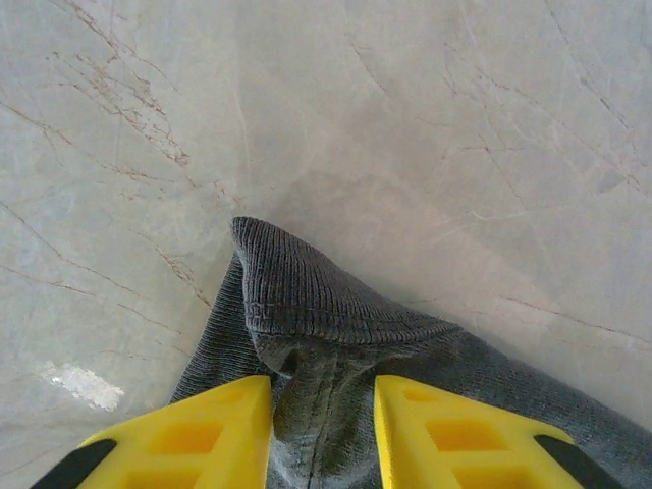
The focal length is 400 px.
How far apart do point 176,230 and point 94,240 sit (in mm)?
21

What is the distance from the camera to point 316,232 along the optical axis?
11.6 centimetres

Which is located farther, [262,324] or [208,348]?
[208,348]

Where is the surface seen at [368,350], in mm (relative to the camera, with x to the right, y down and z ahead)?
(11, 25, 95)

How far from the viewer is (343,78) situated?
0.110 metres

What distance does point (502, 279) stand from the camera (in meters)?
0.130

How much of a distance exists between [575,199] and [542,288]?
0.103ft

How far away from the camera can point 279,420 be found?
9.2 cm

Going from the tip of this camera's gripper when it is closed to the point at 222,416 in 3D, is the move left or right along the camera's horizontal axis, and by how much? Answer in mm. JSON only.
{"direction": "left", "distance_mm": 18}

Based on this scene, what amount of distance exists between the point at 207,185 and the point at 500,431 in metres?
0.088

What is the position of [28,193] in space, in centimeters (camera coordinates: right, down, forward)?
(-7.5, -1.4, 10.1)

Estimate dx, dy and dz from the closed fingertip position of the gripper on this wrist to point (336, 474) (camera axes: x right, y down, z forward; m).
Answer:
(0.004, 0.030, 0.020)

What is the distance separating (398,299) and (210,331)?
0.057 metres

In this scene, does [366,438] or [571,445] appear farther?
[366,438]

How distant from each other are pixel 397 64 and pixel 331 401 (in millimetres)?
92

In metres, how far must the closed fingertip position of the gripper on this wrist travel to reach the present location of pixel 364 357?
0.013

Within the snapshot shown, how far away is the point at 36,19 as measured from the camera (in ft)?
0.313

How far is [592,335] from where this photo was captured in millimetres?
141

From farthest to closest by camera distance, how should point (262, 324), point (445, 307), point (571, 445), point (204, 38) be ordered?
1. point (445, 307)
2. point (204, 38)
3. point (262, 324)
4. point (571, 445)

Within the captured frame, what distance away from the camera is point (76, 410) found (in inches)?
4.44

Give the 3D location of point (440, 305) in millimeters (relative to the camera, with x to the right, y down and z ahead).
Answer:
(38, 19, 128)

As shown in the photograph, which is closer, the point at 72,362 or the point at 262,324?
the point at 262,324

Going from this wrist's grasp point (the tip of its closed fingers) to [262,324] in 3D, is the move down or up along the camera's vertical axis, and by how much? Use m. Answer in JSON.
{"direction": "up", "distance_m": 0.019}

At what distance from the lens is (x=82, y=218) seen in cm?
10.5

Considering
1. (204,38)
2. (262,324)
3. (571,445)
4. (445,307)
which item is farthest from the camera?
(445,307)

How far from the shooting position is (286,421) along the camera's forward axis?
93 millimetres
